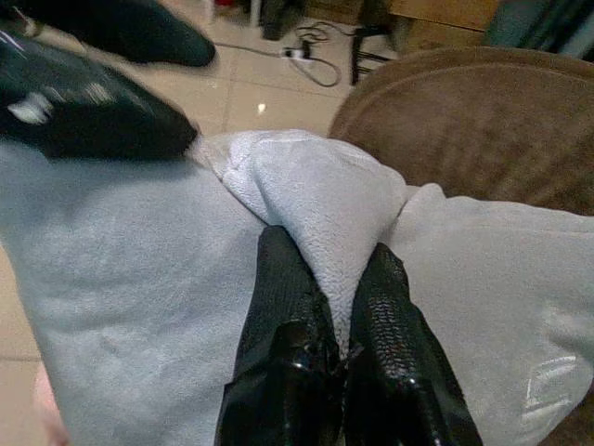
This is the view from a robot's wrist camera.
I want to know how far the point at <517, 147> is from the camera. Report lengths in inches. 20.7 in
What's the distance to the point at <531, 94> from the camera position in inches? 20.2 in
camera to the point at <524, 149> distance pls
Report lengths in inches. 20.5 in
